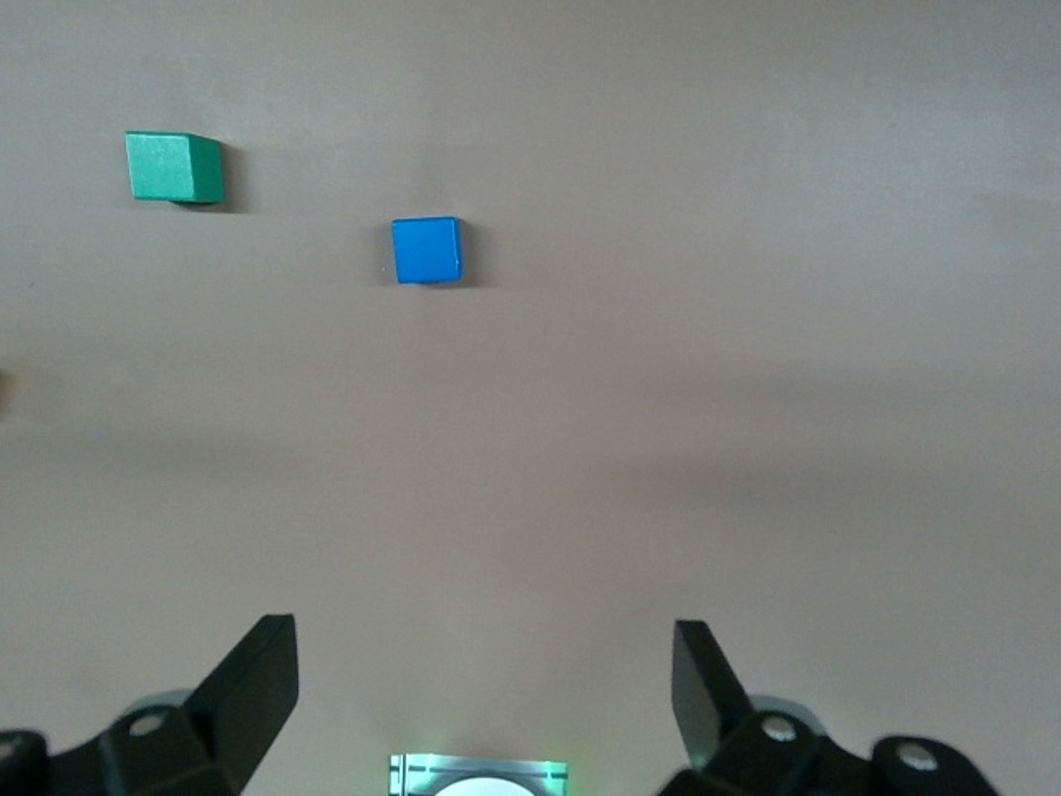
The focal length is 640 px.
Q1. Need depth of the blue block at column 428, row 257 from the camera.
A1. approx. 0.517 meters

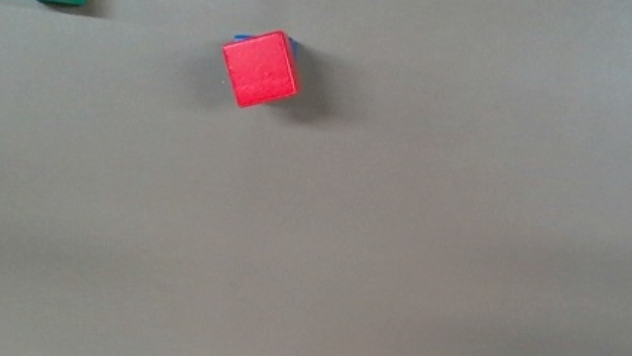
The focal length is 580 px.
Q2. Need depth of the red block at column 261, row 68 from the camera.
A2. approx. 0.457 meters

